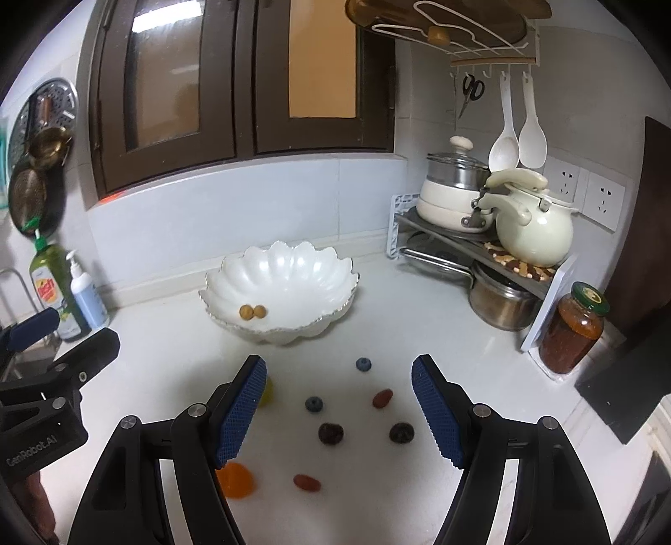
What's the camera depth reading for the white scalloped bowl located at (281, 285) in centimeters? 53.5 centimetres
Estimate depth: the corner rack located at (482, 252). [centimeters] 41.1 centimetres
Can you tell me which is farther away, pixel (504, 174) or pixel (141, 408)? pixel (504, 174)
